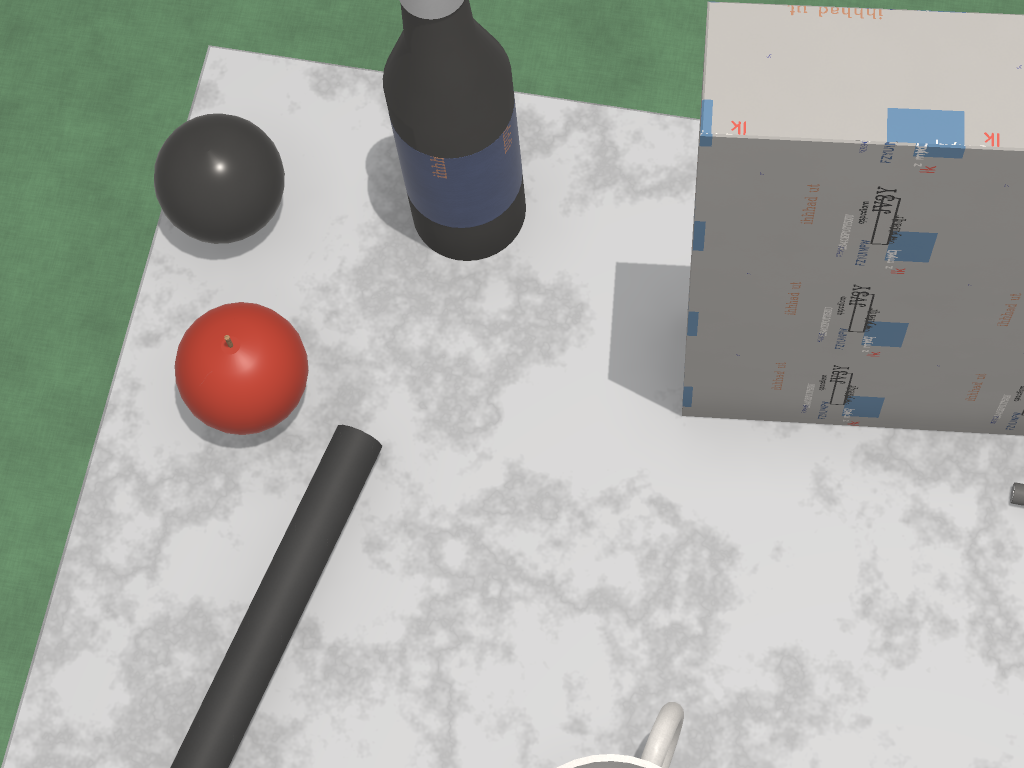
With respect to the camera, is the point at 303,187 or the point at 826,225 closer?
the point at 826,225

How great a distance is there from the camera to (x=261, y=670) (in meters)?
0.975

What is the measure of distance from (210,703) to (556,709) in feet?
0.537

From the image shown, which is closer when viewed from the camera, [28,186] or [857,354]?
[857,354]

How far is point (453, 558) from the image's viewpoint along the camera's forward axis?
101.3cm

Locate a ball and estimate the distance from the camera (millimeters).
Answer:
(219, 178), 1025 millimeters

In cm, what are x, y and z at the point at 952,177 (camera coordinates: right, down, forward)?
(16.5, -7.7, 77.0)

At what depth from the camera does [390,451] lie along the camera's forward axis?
1.035 metres

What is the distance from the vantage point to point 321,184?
3.580ft

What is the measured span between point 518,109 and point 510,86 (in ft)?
0.500

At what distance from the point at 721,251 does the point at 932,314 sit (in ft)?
0.352

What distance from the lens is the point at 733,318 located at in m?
0.912

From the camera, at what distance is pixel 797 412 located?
101.4 cm

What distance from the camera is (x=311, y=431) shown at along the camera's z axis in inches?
40.98

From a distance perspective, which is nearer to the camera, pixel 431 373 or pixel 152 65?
pixel 431 373

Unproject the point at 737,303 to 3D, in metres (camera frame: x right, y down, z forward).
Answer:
(0.098, -0.035, 0.896)

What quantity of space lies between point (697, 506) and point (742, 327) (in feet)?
0.422

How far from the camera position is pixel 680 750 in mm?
972
